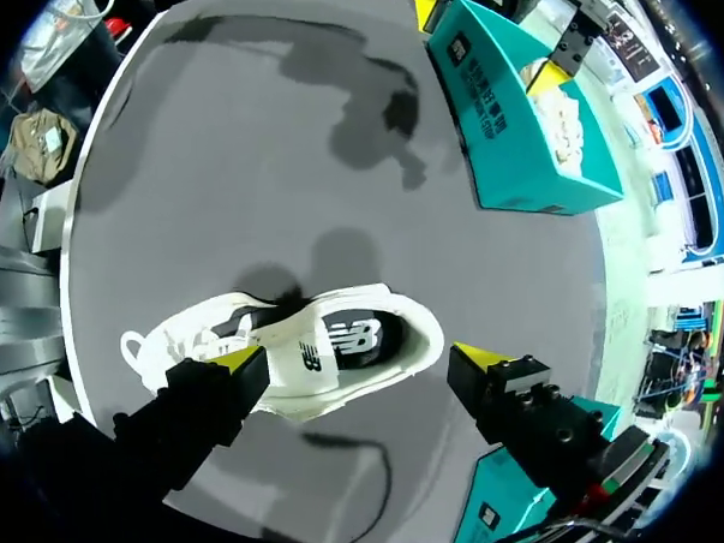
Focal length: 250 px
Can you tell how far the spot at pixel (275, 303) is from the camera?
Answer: 25.5 cm.
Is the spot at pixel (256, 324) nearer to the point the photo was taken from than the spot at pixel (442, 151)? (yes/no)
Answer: Yes.
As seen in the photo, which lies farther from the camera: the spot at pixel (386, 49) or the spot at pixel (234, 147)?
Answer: The spot at pixel (386, 49).
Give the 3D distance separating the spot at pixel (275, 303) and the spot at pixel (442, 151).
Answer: 29.4 cm.
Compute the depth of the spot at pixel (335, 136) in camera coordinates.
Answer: 28.4 cm.
